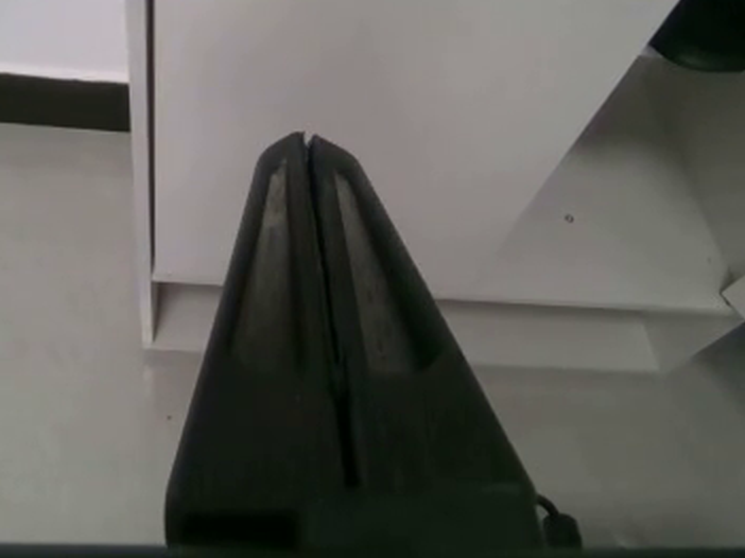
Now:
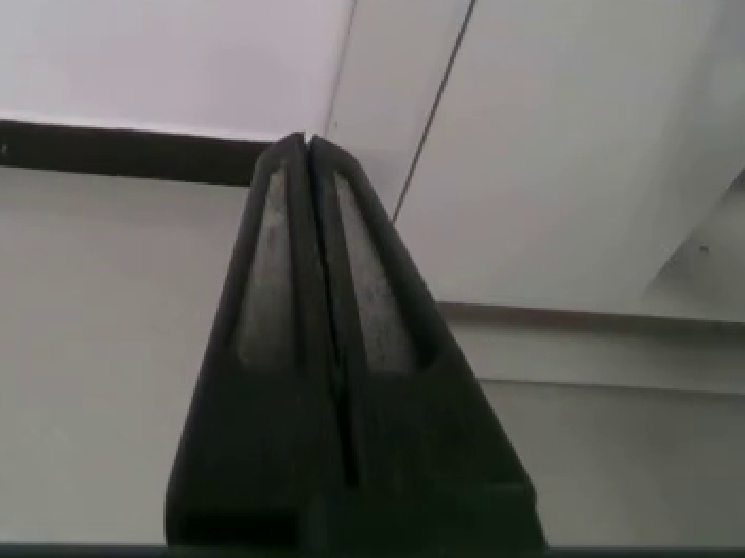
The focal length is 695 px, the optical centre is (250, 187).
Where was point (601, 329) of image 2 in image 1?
[471, 303]
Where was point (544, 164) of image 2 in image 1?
hidden
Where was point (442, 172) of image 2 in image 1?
[176, 147]
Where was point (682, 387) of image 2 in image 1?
[558, 369]
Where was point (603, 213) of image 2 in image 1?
[404, 194]
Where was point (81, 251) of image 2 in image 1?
out of view
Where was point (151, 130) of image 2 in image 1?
out of view
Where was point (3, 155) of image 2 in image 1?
out of view
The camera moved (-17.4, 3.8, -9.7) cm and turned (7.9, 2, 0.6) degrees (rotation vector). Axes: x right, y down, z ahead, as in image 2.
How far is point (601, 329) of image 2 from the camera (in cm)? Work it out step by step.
Match in image 1: (471, 303)
Lens distortion: small
Corrected for the turn = (471, 303) rotated by (-7.9, -2, -0.6) degrees = (453, 400)
Parallax in x = 453 - 601 = -148 px
Pixels from centre = 453 - 250 = 203 px
Depth = (focal length * move right - pixels from centre * move ahead) / parallax = (695 * (-17.4) - 203 * (-9.7)) / (-148) = (-12093 - (-1969.1)) / (-148) = -10123.9 / (-148) = 68.4 cm
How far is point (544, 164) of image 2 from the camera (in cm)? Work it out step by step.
Match in image 1: hidden, so can't triangulate
Estimated depth ≈ 44.6 cm
